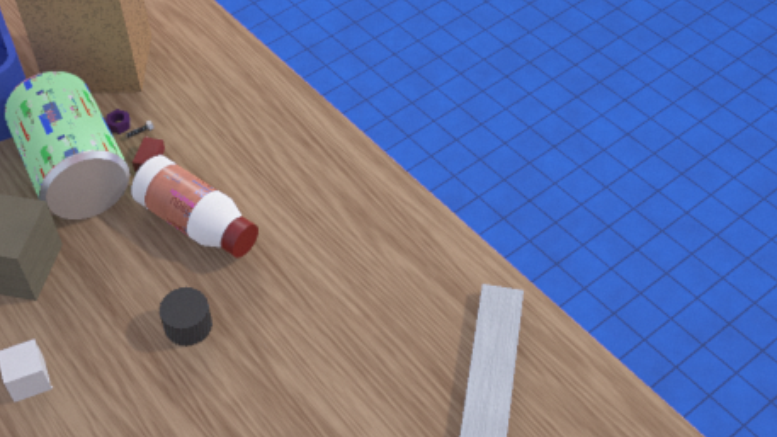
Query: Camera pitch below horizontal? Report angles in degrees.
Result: 52°
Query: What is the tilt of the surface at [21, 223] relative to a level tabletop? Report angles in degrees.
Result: 0°
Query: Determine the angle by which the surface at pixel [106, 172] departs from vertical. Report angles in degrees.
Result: 0°
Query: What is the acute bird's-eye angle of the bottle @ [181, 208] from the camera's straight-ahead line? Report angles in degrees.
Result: 55°
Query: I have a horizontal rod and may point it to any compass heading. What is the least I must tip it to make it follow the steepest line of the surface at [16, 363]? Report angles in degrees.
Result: 0°
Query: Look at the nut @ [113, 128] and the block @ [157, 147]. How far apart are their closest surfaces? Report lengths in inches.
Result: 1 in
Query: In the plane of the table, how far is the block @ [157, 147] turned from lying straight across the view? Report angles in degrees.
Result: 79°
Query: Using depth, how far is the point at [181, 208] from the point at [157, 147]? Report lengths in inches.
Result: 4 in
